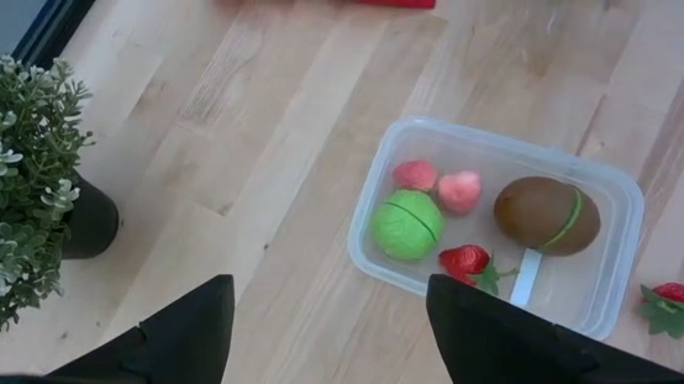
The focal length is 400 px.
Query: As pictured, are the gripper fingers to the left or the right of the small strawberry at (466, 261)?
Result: left
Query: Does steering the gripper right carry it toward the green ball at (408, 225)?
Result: yes
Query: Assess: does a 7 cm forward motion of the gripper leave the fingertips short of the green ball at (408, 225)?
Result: yes
